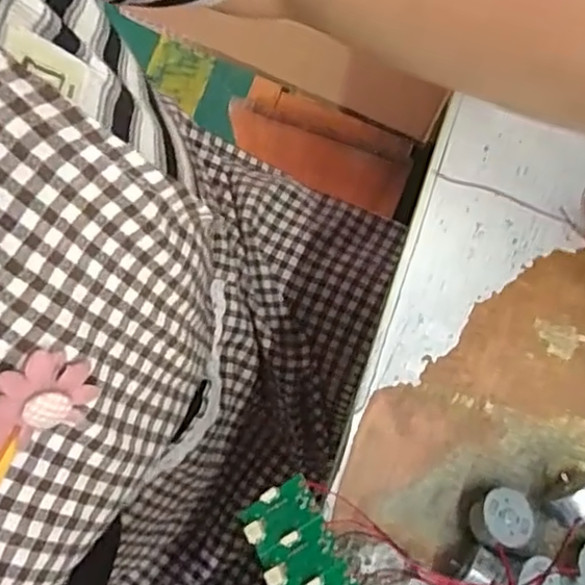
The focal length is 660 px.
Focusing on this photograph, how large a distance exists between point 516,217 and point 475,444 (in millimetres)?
106

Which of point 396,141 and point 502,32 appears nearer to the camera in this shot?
point 502,32

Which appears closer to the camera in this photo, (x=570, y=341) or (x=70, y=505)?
(x=70, y=505)

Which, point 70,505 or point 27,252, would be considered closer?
point 27,252

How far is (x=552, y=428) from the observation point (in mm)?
280

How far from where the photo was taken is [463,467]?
279mm

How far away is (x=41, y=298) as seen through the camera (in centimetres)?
21.8

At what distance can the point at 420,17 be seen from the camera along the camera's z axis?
0.252 m

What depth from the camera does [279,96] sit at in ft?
2.331

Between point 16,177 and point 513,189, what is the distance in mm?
210

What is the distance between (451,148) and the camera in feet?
1.004

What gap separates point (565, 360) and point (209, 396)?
0.198m

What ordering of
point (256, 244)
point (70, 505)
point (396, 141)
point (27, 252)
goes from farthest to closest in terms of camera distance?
1. point (396, 141)
2. point (256, 244)
3. point (70, 505)
4. point (27, 252)

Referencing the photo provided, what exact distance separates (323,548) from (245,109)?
1.806 ft

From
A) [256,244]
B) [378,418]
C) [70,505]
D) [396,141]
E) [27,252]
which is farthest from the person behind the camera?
[396,141]

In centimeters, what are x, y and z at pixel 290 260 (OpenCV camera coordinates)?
(0.0, -2.2, 44.5)

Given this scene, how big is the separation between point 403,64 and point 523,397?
156 mm

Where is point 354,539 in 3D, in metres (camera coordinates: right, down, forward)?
(0.027, 0.104, 0.277)

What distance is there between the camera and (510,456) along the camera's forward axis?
0.913 feet

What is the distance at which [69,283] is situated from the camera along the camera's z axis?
22.3 centimetres

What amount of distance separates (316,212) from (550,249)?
194 mm

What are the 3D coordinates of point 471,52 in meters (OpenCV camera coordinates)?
(0.067, -0.090, 0.240)

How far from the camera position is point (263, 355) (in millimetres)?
433
